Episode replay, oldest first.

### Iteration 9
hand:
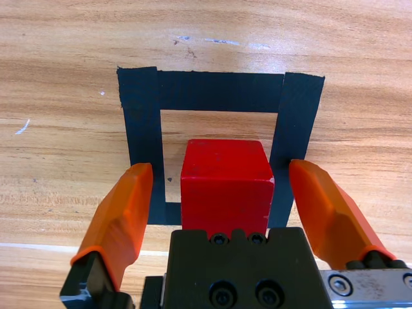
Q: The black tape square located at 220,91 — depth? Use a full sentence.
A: The camera sees the black tape square located at 220,91 at a depth of 12.9 cm.
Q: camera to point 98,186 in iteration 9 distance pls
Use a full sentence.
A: Point 98,186 in iteration 9 appears at a camera distance of 16.1 cm.

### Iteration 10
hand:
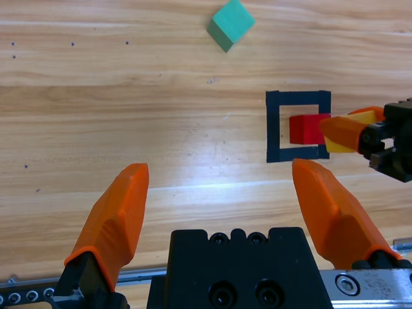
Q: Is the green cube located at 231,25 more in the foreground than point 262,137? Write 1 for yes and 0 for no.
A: 1

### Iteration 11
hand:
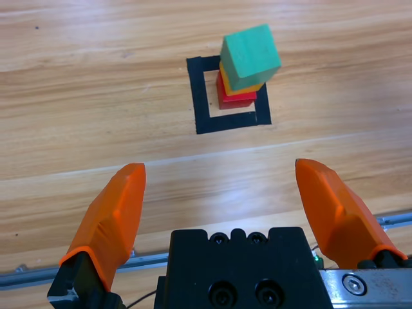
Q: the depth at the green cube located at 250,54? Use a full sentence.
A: From the lens, the green cube located at 250,54 is about 21.9 cm away.
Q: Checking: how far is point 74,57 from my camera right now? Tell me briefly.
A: The depth of point 74,57 is 33.1 cm.
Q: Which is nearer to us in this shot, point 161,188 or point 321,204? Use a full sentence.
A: In the comparison between point 161,188 and point 321,204, the closer to the camera is point 321,204.
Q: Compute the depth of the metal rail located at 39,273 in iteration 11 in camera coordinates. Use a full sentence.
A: The estimated depth of the metal rail located at 39,273 in iteration 11 from the camera is 30.8 cm.
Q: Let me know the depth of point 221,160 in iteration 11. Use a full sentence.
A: Measured from the camera, point 221,160 in iteration 11 is 33.5 cm away.
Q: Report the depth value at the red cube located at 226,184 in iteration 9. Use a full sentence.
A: The depth of the red cube located at 226,184 in iteration 9 is 10.7 cm.
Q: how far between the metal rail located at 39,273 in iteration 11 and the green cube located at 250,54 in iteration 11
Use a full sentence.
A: As the crow flies, the metal rail located at 39,273 in iteration 11 to the green cube located at 250,54 in iteration 11 is 34.9 cm.
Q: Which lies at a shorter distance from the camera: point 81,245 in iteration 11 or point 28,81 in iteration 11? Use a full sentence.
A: In the depth comparison of point 81,245 in iteration 11 and point 28,81 in iteration 11, the closer one is point 81,245 in iteration 11.
